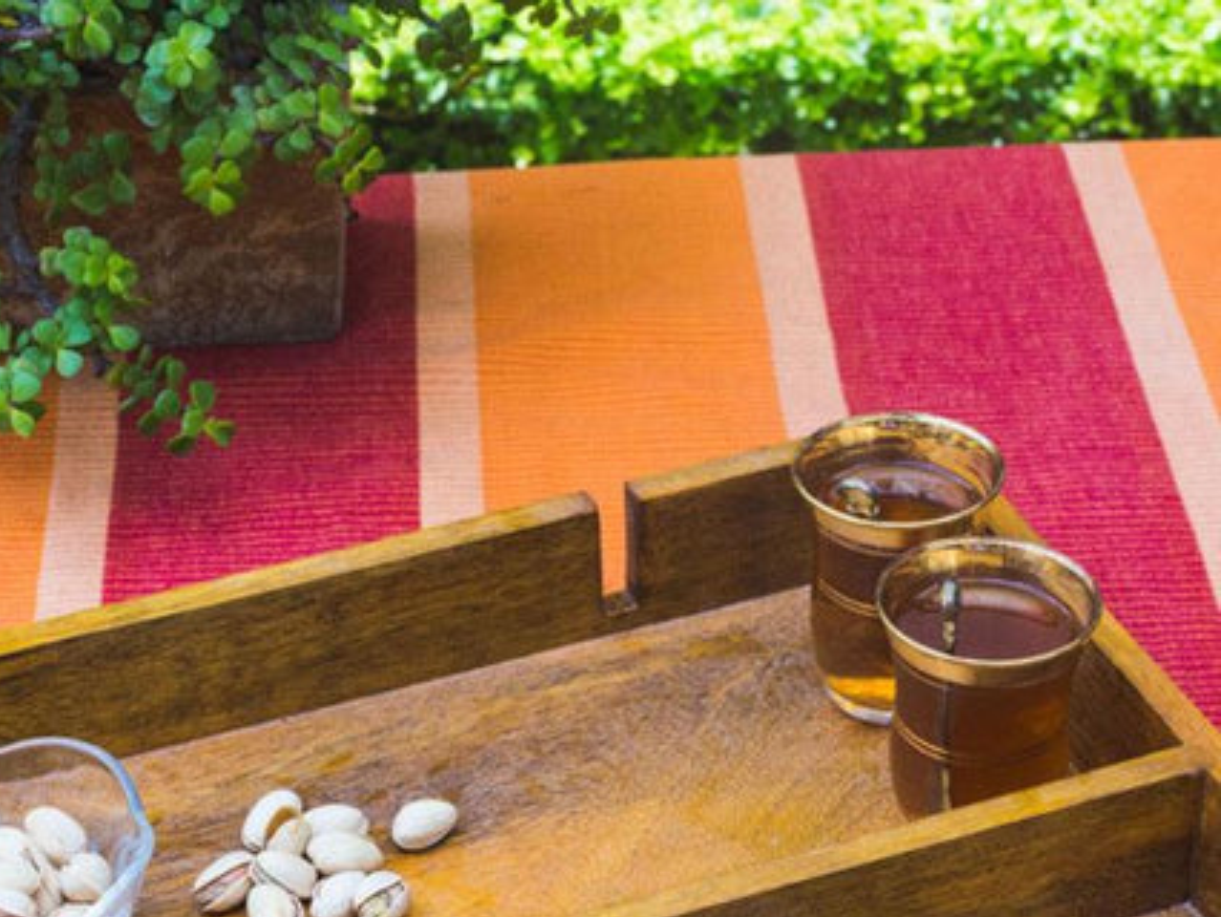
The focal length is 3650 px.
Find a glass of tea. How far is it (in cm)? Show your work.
Pixel: (875, 525)
Endpoints: (829, 694), (918, 414)
Apparent span = √((918 - 829)² + (694 - 414)²) = 294 px
True span ≈ 8.9 cm
Depth = focal length × true span / apparent span = 3650 × 8.9 / 294 = 110.5 cm
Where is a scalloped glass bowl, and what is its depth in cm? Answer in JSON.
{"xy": [1, 803], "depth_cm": 104.9}
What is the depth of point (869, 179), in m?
1.405
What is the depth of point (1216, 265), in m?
1.346
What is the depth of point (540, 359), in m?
1.311
